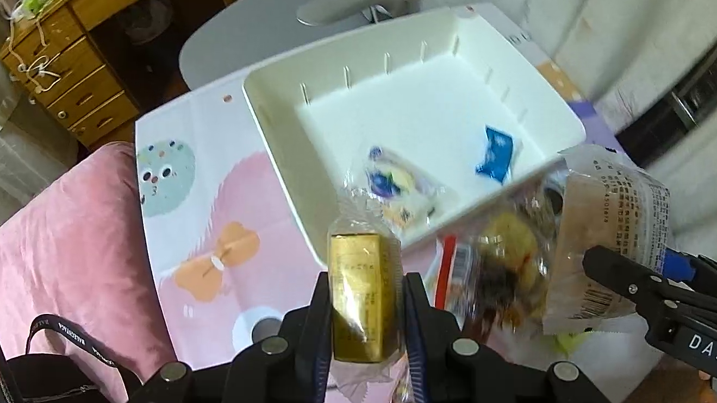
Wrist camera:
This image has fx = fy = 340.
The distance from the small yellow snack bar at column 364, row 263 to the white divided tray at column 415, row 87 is 38.2 cm.
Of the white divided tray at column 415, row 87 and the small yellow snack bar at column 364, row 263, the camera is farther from the white divided tray.
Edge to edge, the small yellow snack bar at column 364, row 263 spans 2.0 cm.
